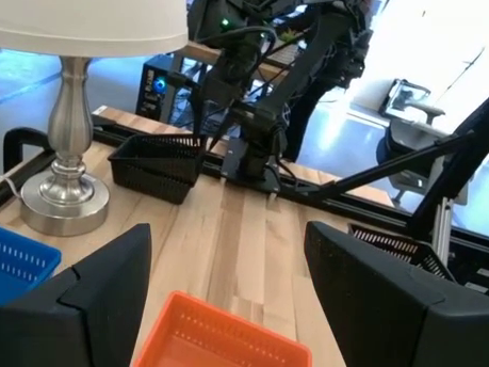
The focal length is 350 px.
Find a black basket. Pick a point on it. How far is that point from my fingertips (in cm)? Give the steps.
Where the fingertips would meet: pixel (227, 238), depth ≈ 11.0 cm
Black basket: pixel (156, 160), depth ≈ 60.0 cm
Forward = object depth - fingertip depth = 60.0 - 11.0 = 49.0 cm
Right of the fingertips ≈ -7.9 cm
Down from the fingertips ≈ -5.0 cm
Straight-line distance = √(forward² + right² + down²) = √(49.0² + (-7.9)² + (-5.0)²) = 49.9 cm
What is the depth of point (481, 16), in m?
3.346
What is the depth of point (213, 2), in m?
0.446
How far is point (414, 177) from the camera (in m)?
2.230
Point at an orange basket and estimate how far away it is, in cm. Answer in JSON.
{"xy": [200, 336], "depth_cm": 37.8}
